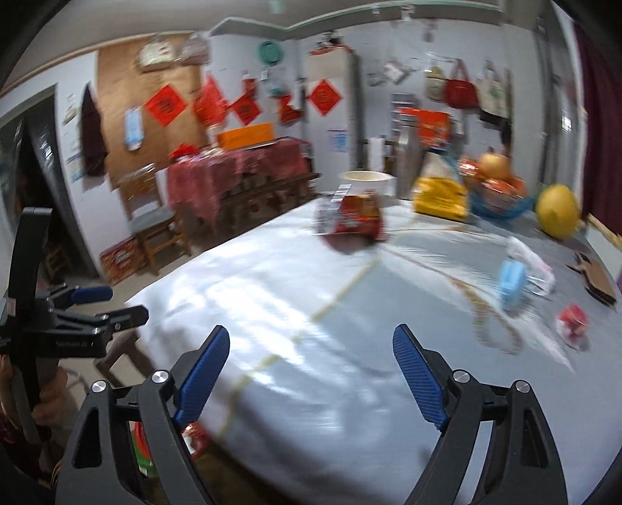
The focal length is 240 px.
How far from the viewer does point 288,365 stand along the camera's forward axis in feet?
0.697

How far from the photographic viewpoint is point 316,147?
2.654m

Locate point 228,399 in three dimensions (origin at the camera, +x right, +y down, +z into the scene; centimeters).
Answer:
(-7.6, 12.3, 18.0)

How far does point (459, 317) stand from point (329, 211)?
249 mm

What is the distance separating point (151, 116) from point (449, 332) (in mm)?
2625

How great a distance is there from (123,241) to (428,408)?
2.522 metres

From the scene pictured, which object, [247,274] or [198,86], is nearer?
[247,274]

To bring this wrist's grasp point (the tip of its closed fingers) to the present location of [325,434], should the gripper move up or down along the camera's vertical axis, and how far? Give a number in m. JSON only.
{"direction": "down", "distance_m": 0.096}

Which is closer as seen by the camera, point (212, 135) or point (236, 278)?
point (236, 278)

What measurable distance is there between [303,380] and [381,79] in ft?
9.344

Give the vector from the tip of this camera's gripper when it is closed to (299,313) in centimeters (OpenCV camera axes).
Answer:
(-1.6, 2.2, 14.3)

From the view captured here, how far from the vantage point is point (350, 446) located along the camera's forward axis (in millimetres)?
140

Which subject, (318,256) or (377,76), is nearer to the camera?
(318,256)

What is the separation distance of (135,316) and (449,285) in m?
0.377

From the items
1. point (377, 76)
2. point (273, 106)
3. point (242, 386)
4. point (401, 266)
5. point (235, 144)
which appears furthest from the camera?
point (273, 106)

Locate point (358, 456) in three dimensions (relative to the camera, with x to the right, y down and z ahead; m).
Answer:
(0.034, 0.143, 0.132)

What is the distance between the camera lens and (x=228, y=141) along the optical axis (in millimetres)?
1512

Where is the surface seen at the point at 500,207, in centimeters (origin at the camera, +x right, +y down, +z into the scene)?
(43.2, -12.7, 41.3)

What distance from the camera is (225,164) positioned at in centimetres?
145.9

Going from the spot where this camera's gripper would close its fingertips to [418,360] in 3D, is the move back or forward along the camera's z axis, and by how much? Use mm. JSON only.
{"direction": "back", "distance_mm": 41}

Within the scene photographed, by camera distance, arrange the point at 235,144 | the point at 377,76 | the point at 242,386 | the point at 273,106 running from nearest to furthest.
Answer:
1. the point at 242,386
2. the point at 235,144
3. the point at 377,76
4. the point at 273,106

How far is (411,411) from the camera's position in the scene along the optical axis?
0.158 metres

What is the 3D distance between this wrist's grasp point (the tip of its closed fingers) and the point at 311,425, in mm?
96

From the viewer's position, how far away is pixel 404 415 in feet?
0.512

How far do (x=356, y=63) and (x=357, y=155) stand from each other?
113.6 cm

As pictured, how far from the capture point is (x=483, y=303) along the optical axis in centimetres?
24.9

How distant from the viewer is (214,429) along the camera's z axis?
6.25 inches
